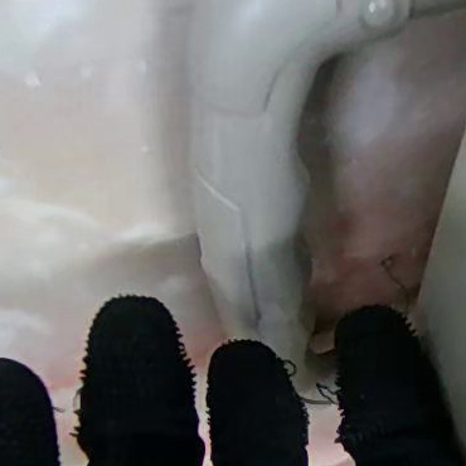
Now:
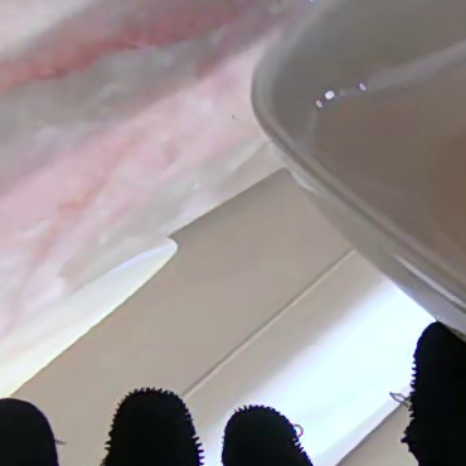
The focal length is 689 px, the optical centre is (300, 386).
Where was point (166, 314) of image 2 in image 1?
out of view
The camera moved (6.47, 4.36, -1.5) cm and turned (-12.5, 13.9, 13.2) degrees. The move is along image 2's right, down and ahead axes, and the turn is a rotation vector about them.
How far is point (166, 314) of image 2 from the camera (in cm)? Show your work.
Same point in image 1: out of view, so can't triangulate
Depth ≈ 38.4 cm
